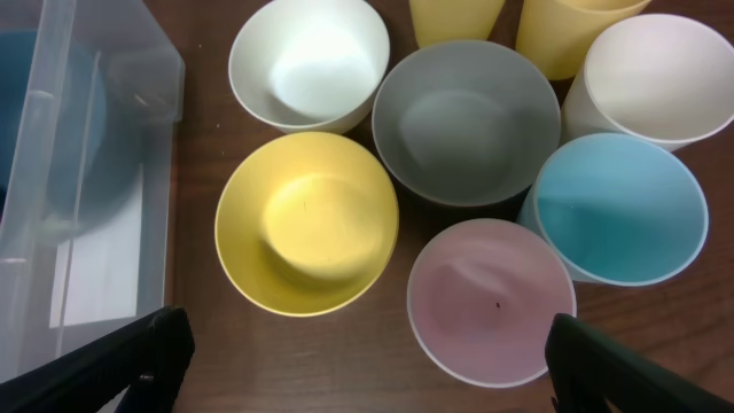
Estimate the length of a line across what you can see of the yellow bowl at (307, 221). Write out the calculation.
Physical size ≈ 11.8 cm
Edge pixels: (239, 291), (373, 157)
Size in pixels = √((373 - 239)² + (291 - 157)²) = 190 px
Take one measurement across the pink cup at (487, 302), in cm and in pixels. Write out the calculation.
Physical size ≈ 7.6 cm
Edge pixels: (450, 374), (526, 228)
Size in pixels = √((526 - 450)² + (374 - 228)²) = 165 px
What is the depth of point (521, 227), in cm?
17.6
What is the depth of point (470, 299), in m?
0.248
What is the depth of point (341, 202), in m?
0.280
